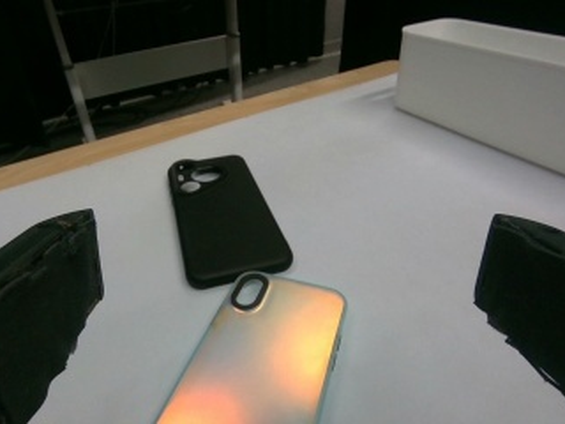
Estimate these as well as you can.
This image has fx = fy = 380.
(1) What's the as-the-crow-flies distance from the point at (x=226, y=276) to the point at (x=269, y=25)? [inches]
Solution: Somewhere around 98.2 inches.
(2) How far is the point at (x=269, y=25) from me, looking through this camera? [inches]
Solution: 95.7 inches, roughly.
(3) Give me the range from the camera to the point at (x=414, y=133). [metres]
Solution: Approximately 0.454 metres.
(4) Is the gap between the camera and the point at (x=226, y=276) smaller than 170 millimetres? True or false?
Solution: False.
